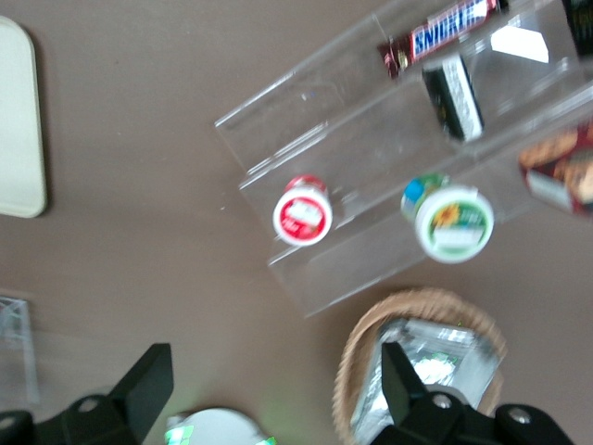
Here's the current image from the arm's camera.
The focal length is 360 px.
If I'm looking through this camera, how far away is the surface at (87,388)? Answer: Maybe 64.4cm.
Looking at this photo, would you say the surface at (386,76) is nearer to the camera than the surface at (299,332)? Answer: Yes.
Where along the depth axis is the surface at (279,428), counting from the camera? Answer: Looks like 65.0cm.
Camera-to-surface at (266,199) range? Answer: About 51.2cm.
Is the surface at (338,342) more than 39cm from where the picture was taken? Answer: Yes.
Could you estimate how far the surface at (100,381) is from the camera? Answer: Roughly 63.7cm from the viewpoint.
